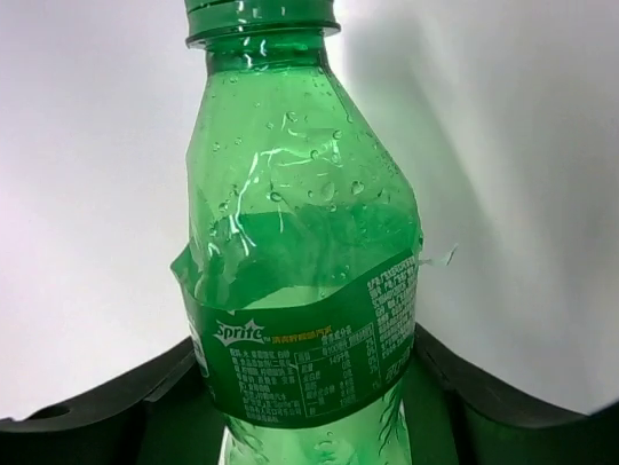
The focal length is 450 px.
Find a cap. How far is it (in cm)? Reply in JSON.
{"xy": [212, 17], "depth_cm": 8.8}
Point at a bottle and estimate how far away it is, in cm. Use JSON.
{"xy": [296, 268], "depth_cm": 9.0}
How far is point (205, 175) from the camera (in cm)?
9.4
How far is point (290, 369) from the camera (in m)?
0.096
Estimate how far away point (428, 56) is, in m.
0.172
